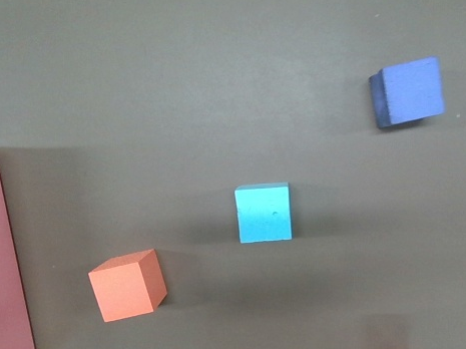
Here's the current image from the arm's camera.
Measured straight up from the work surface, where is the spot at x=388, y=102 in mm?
Roughly 60 mm.
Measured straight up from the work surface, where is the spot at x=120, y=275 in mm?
Roughly 61 mm.
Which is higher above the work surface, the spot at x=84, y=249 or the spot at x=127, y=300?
The spot at x=127, y=300.
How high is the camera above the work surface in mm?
Roughly 483 mm.
